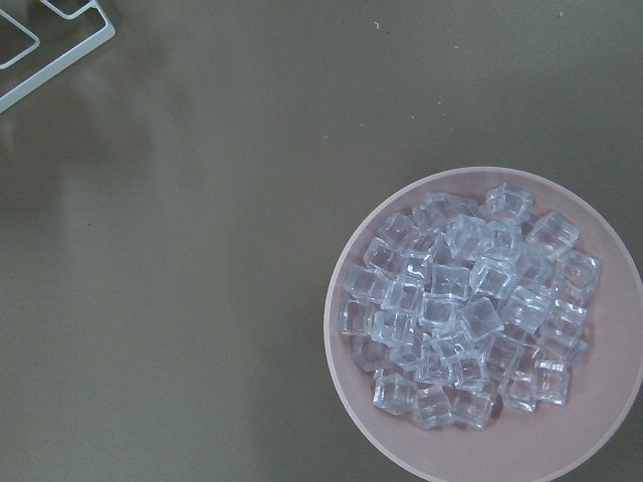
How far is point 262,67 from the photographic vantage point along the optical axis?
15.62 inches

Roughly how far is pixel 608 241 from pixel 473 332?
0.103 meters

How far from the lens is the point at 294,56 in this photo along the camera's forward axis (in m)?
0.396

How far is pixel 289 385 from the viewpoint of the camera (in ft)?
1.259

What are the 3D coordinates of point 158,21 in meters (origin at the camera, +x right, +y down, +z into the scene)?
(-0.141, -0.191, 0.401)

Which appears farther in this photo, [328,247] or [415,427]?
[328,247]

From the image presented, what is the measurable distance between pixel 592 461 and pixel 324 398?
22.0 cm

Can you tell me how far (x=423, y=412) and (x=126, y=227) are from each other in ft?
0.915

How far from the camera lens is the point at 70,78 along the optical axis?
0.401 meters

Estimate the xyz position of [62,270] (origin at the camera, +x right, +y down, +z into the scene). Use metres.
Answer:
(-0.218, 0.023, 0.393)

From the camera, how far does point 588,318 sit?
1.065 feet

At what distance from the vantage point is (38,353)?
390 mm

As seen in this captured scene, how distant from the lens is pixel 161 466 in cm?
38.3

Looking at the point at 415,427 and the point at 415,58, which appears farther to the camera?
the point at 415,58

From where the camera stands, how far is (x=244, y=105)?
15.58 inches

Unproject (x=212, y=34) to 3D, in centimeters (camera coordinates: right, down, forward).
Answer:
(-9.4, -17.9, 39.9)

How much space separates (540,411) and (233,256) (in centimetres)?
26.0

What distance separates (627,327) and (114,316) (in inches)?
14.95

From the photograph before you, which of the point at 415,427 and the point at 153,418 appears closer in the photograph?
the point at 415,427

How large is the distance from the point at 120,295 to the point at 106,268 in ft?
0.084

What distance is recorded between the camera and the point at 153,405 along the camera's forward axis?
385 mm
